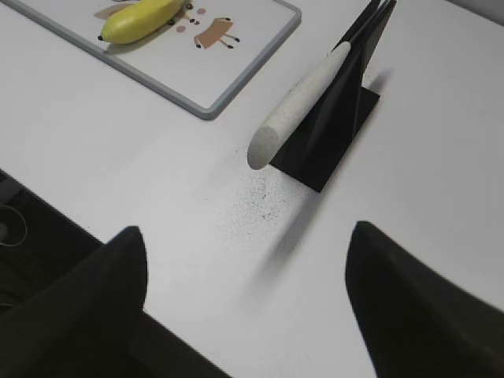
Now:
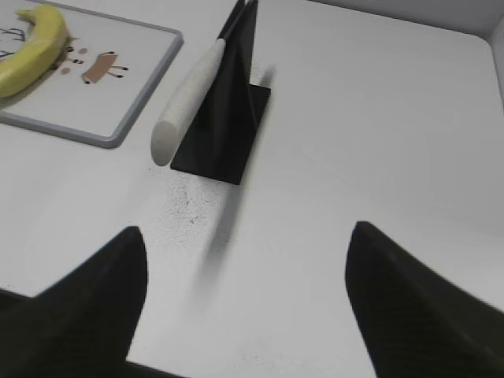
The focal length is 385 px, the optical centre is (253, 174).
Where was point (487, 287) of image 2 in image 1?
out of view
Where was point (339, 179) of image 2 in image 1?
[429, 215]
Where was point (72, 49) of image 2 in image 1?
[191, 6]
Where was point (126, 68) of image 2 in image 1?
[238, 40]
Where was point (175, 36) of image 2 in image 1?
[294, 14]
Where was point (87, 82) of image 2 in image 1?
[199, 45]
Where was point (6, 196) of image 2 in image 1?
[103, 143]
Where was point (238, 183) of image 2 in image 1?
[319, 190]
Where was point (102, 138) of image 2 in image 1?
[200, 108]
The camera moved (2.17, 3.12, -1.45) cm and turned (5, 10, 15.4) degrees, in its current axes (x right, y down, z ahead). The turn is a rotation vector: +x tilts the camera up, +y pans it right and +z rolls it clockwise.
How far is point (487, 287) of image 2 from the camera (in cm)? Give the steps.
Match in image 1: out of view, so can't triangulate
Depth by eye: about 36.4 cm
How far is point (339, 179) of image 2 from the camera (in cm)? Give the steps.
Match in image 1: (429, 215)
Lens distortion: small
With the camera's turn undone = (429, 215) rotated by (-5, -10, -15.4) degrees = (363, 208)
Shift in y = 208 - 179 = 29 px
Pixels from centre = 208 - 174 = 34 px
Depth = (focal length * move down - pixels from centre * move ahead) / shift = (385 * 3.12 - 34 * (-1.45)) / 29 = (1201.2 - (-49.3)) / 29 = 1250.5 / 29 = 43.1 cm
